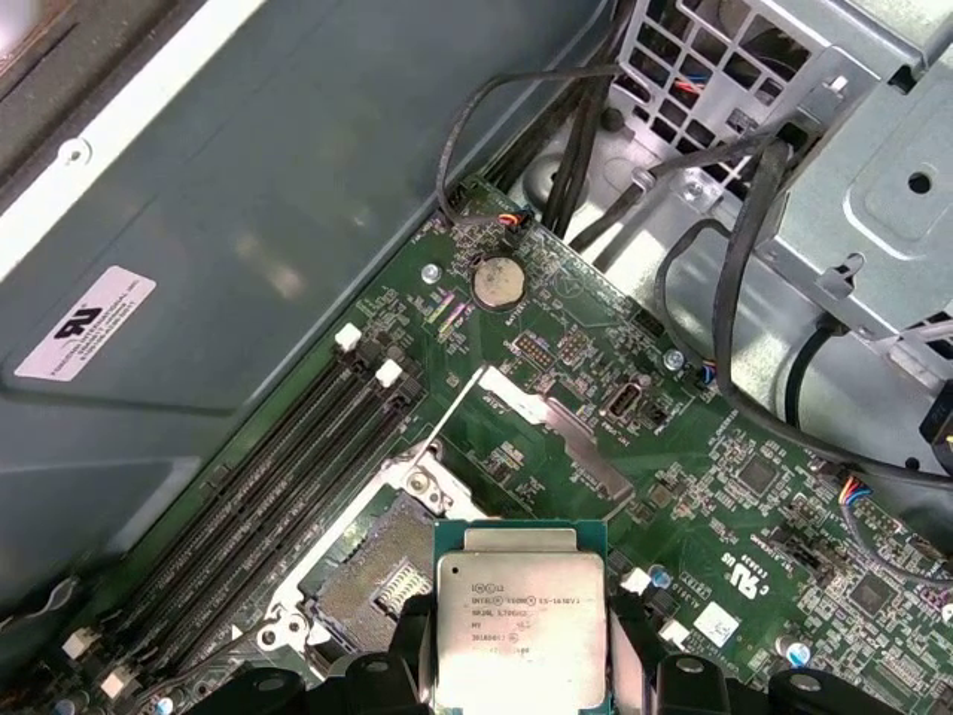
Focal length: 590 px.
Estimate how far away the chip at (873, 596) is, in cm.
21.9
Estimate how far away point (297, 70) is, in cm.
12.3
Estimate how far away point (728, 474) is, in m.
0.223
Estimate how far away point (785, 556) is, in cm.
21.9
